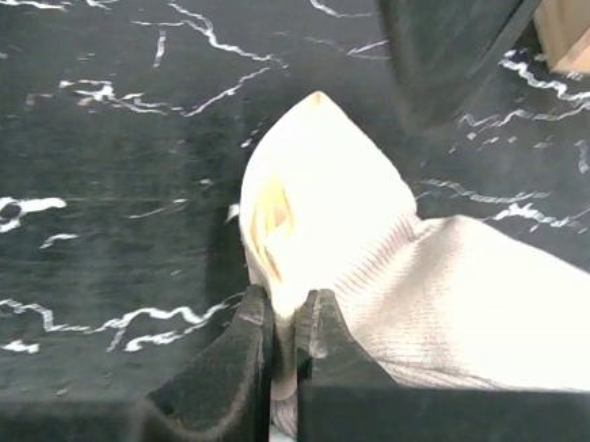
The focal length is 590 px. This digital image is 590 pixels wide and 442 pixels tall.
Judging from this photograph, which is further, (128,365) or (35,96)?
(35,96)

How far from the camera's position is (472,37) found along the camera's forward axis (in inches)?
5.01

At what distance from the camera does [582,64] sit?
0.235 metres

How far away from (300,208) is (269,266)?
0.017 metres

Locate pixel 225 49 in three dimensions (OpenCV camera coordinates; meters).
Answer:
(-0.025, -0.063, 0.218)

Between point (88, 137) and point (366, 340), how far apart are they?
0.367 feet

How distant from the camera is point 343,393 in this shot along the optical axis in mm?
35

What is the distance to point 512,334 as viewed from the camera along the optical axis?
0.156 metres

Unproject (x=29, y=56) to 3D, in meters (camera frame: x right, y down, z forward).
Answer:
(-0.089, -0.056, 0.203)

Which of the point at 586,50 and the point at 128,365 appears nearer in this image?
the point at 128,365

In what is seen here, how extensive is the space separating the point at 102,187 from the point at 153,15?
73 millimetres

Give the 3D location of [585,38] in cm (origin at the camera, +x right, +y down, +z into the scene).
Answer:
(11.2, -7.0, 22.1)

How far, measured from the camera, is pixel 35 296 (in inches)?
6.70

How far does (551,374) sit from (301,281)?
7.5cm

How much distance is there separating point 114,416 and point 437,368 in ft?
0.413

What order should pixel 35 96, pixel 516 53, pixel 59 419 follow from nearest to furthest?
pixel 59 419 → pixel 35 96 → pixel 516 53

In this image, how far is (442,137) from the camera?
0.218m

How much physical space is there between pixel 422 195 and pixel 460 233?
3.9cm

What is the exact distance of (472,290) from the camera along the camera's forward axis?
0.518ft

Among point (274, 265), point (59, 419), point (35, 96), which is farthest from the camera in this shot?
point (35, 96)

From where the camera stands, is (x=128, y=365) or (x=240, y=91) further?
(x=240, y=91)

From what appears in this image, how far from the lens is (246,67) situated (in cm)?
21.6

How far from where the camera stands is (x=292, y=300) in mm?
132
